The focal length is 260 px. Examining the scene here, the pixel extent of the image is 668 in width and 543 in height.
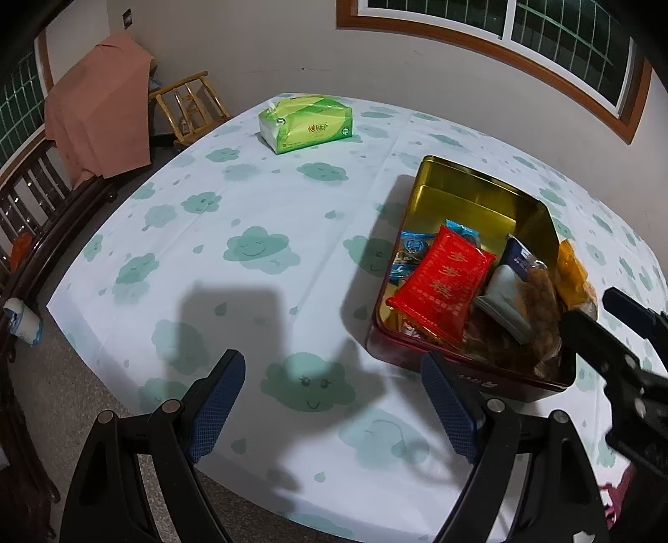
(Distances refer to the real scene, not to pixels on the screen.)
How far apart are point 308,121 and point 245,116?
0.247m

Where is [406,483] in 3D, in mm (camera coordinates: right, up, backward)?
(52, -141, -136)

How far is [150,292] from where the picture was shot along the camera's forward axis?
220 mm

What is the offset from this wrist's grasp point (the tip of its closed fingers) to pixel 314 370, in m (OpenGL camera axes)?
(-0.014, -0.030, -0.054)

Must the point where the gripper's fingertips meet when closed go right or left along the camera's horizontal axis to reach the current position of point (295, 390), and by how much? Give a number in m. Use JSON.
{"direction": "left", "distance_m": 0.027}

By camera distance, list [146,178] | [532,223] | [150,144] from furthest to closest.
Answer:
[150,144]
[146,178]
[532,223]

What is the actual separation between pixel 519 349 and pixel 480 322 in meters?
0.042

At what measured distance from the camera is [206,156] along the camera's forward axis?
36.7cm

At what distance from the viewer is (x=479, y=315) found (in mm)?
177

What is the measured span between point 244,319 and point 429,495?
8.09 inches

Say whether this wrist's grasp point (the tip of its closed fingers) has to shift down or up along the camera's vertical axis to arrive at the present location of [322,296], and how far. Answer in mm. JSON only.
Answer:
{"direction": "up", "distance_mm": 24}

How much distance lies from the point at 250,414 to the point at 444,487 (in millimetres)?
155

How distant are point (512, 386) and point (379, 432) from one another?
103mm

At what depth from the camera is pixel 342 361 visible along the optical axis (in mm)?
189

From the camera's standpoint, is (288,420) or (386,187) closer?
(288,420)

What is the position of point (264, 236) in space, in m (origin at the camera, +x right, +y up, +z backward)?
(-0.071, 0.049, -0.258)

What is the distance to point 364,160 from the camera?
343 mm

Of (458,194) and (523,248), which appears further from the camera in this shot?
(458,194)

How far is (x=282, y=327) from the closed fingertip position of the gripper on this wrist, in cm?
8.4

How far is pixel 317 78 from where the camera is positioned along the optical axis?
1007mm

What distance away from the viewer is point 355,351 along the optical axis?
0.193m

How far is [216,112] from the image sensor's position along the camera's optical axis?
1.284m

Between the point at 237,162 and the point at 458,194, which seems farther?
the point at 237,162

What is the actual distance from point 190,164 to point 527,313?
1.635ft

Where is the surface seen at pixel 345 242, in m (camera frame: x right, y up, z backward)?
(0.013, 0.042, -0.254)

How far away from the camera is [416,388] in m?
0.176

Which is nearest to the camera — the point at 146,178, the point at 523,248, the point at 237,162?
the point at 523,248
